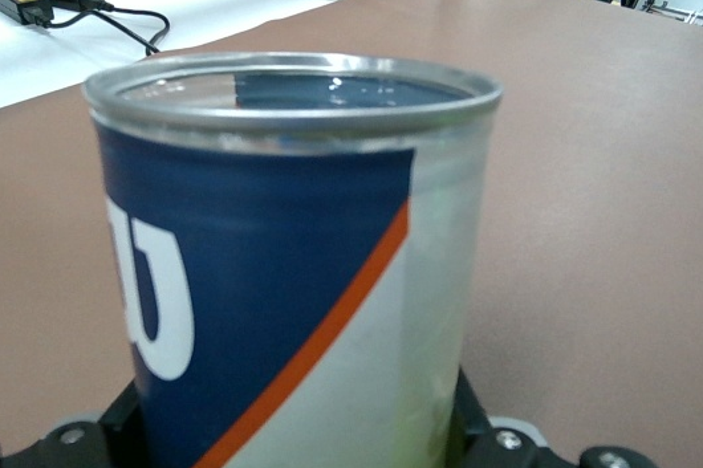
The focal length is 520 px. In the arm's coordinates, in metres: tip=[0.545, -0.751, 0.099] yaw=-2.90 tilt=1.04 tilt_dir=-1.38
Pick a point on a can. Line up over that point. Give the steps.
Can: at (295, 192)
Where the gripper would land: below the picture
Error right in the picture ~ -0.004 m
Error up in the picture ~ -0.031 m, ignoring height (the point only appears above the landing spot because of the viewpoint)
Picture right, in the arm's axes = (cos(yaw), sin(yaw)) = (cos(-2.90), sin(-2.90)) = (-0.971, -0.239)
Picture up, in the arm's axes = (-sin(yaw), cos(yaw)) = (0.239, -0.971)
Move = error right * picture right + error up * picture up = -0.004 * (-0.971, -0.239) + (-0.031) * (0.239, -0.971) = (-0.004, 0.031) m
Target = tip + move = (0.545, -0.751) + (-0.004, 0.031) = (0.541, -0.720) m
Distance to move = sqrt((-0.004)**2 + 0.031**2) = 0.031 m
Lined up before the move (within 0.02 m)? 0.031 >= 0.02, so no
